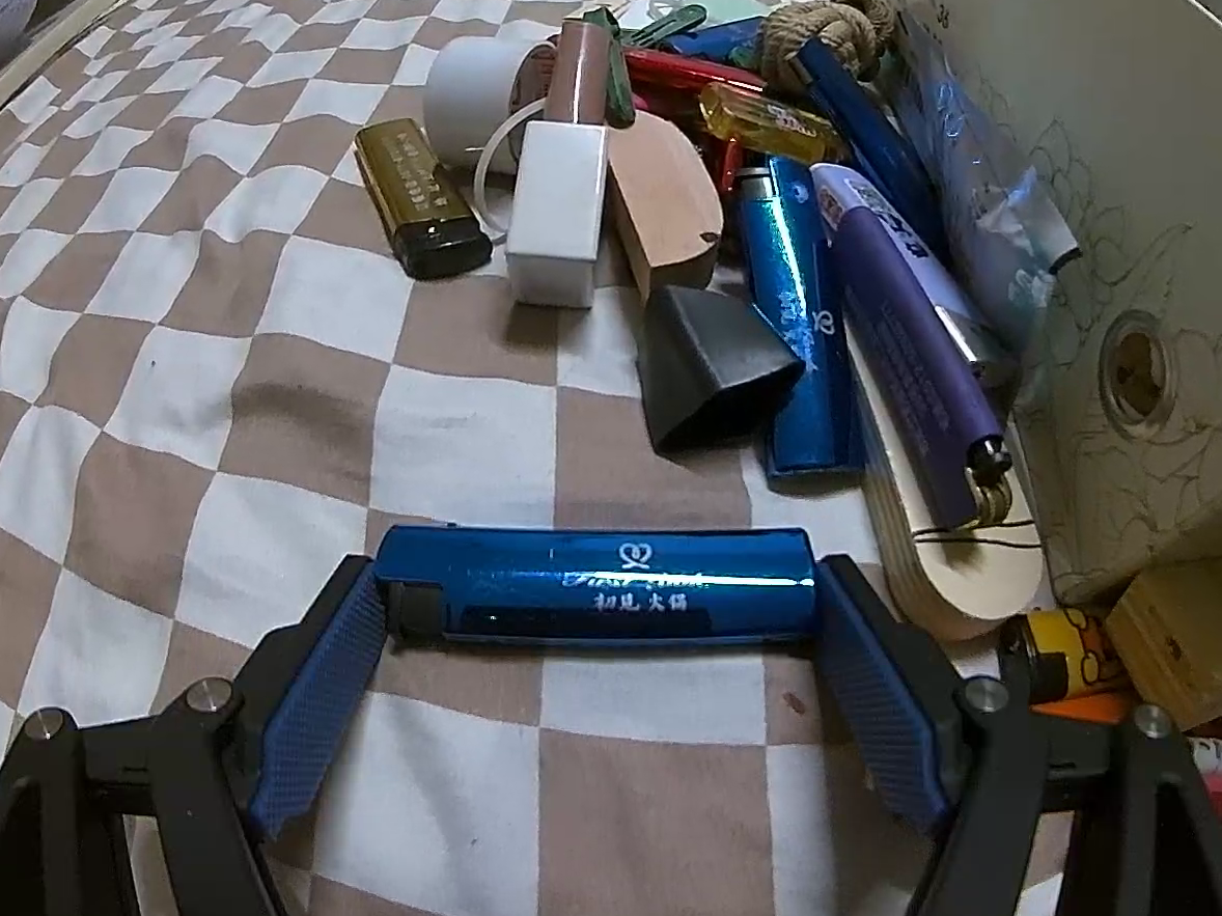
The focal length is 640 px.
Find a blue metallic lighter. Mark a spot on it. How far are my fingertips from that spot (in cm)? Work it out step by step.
Where the fingertips would meet: at (589, 563), depth ≈ 13.1 cm
Blue metallic lighter: at (531, 586), depth ≈ 10.5 cm
Forward = object depth - fingertip depth = 10.5 - 13.1 = -2.6 cm
Right of the fingertips ≈ -1.0 cm
Down from the fingertips ≈ -0.3 cm
Total distance = √(forward² + right² + down²) = √((-2.6)² + (-1.0)² + (-0.3)²) = 2.8 cm
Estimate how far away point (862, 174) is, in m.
0.17
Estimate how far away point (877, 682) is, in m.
0.08
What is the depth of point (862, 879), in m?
0.08
